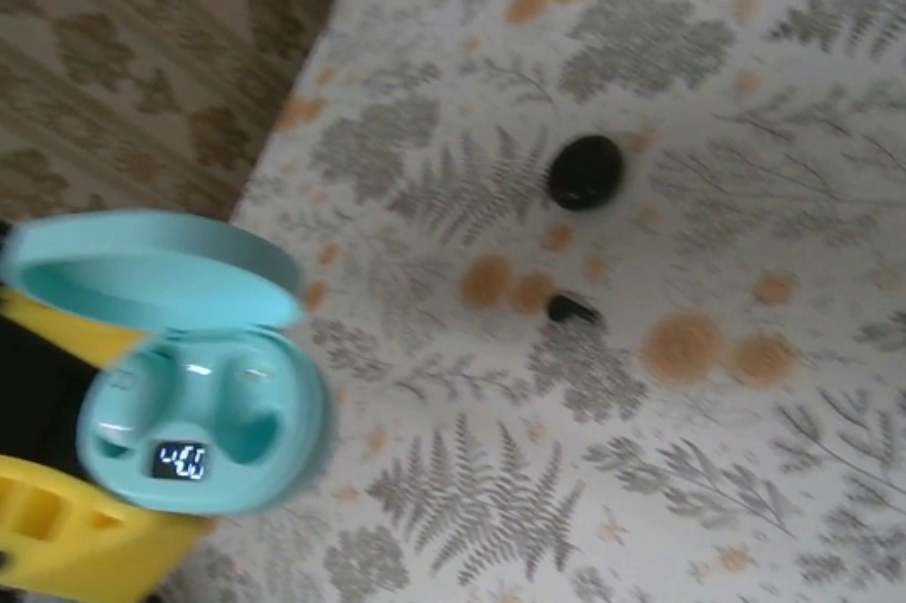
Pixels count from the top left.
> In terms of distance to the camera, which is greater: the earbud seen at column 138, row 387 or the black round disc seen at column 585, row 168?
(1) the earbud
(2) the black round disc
2
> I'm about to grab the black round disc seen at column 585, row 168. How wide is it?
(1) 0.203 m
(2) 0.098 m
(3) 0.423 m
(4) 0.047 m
4
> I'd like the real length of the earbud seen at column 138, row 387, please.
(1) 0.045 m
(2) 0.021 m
2
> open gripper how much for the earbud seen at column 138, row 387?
0.014 m
